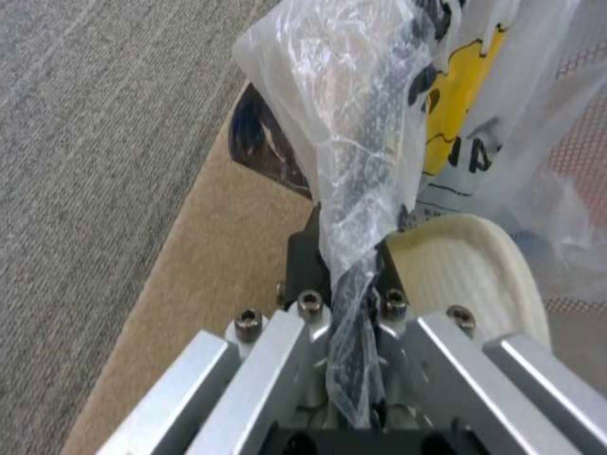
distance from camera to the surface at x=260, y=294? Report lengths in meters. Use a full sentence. The range from the camera to the surface at x=260, y=294 is 0.367 meters.
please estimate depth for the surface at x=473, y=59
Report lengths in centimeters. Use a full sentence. The distance from the camera to the surface at x=473, y=59 is 12.4 centimeters.
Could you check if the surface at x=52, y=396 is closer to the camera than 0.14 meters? no
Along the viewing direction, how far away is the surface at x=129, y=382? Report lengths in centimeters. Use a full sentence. The surface at x=129, y=382 appears at a camera distance of 31.4 centimeters.
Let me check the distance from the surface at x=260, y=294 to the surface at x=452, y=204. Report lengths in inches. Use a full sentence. The surface at x=452, y=204 lies at a distance from the surface at x=260, y=294 of about 9.3 inches.
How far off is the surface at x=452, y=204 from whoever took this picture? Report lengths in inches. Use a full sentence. In camera coordinates, the surface at x=452, y=204 has a depth of 7.8 inches.
